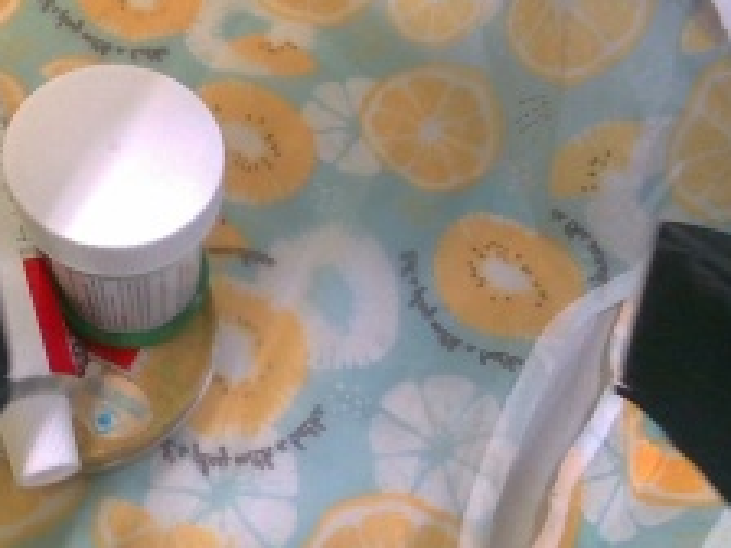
**Which would take more copies to span the length of a table: the white-capped jar or the white cap at (34, 422)?**
The white cap.

**If a report wrongly lists one of the white-capped jar or the white cap at (34, 422) as the larger, which one does it list?**
The white cap.

**Which border of the frame, right or left, lies nearest the white-capped jar?**
Left.

